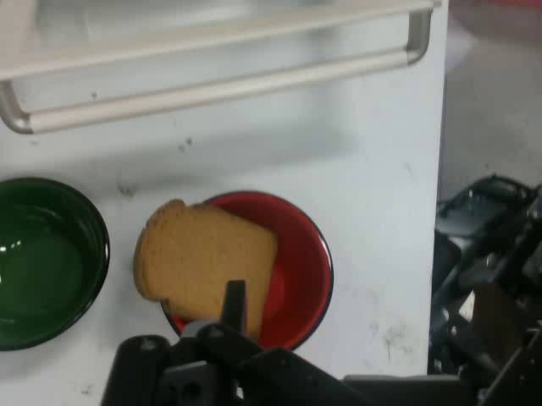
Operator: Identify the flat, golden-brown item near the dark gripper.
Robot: It is a slice of bread, or something made to look like one.
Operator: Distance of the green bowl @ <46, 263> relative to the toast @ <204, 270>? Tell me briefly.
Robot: It comes to 0.170 m.
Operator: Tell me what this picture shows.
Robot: A robot gripper is positioned by a slice of bread in a red bowl, with a green bowl to the left and a white rack-like object above.
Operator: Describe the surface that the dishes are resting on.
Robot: They are resting on a white surface with some dark scuffs and smudges.
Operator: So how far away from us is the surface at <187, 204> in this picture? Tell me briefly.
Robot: 0.552 m.
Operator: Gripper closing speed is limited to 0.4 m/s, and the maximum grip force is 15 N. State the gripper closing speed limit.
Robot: 0.4 m/s
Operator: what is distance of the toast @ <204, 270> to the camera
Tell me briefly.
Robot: 0.465 m from the camera.
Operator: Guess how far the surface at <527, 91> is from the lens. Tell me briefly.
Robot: Around 1.349 m.
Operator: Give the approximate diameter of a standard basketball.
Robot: About 24 cm
